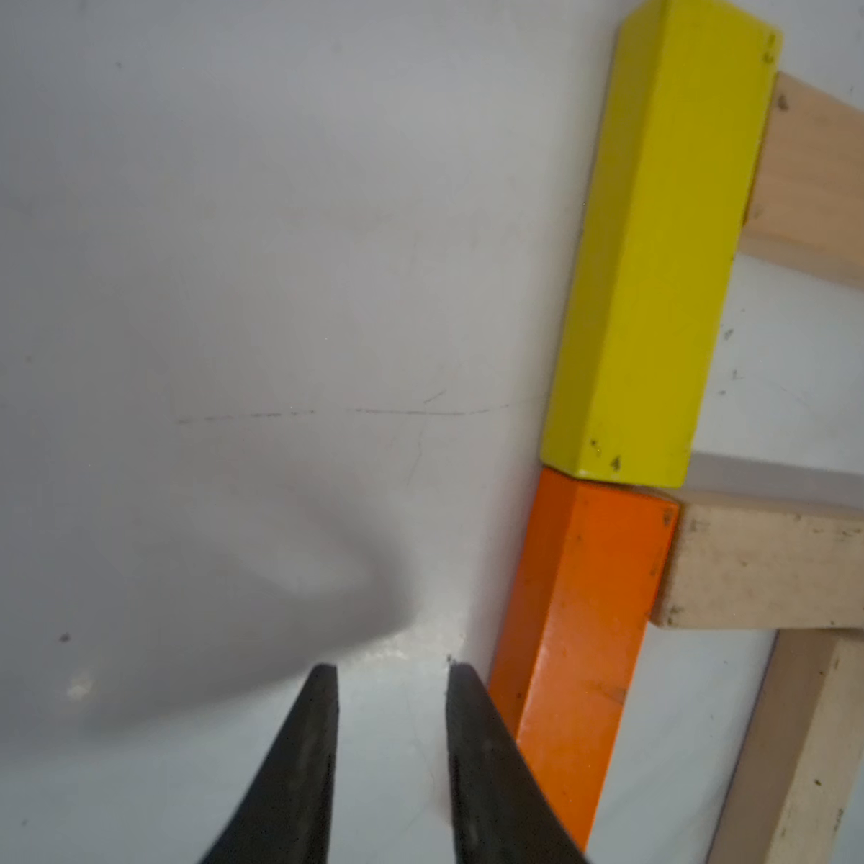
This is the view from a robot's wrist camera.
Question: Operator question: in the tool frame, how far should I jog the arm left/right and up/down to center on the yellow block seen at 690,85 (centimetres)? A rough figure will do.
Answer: Right 6 cm, then up 10 cm.

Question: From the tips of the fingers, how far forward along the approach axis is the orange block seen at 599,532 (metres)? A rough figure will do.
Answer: About 0.02 m.

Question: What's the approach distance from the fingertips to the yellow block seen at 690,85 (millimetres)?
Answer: About 44 mm.

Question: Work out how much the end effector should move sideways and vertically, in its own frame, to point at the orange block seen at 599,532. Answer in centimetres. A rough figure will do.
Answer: Right 4 cm, then up 2 cm.

